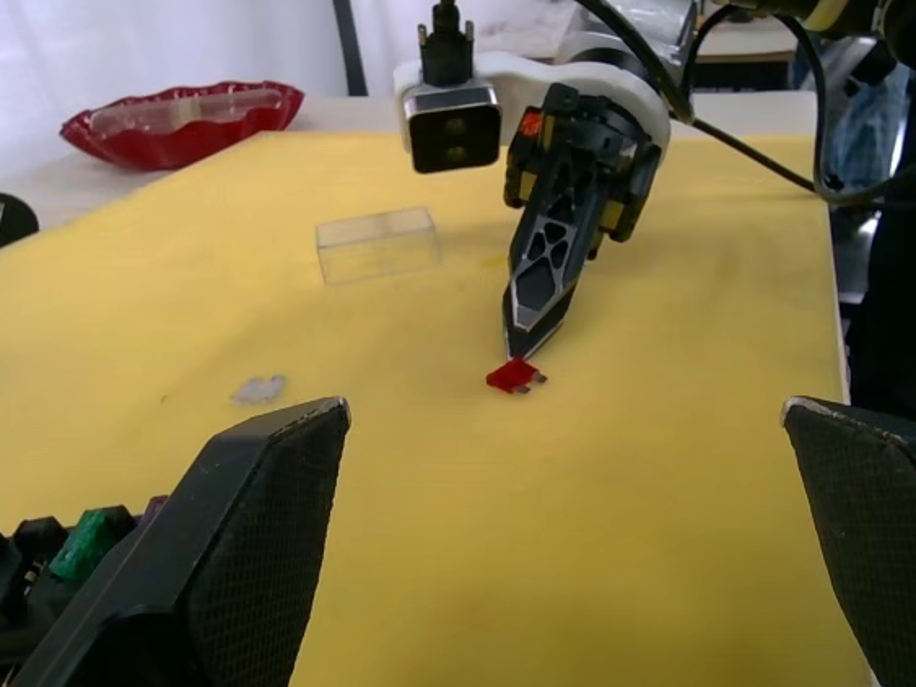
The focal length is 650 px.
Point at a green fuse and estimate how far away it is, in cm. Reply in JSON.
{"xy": [87, 541], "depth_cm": 16.1}
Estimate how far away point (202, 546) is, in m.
0.06
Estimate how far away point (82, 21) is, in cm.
79.5
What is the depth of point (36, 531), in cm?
16.6
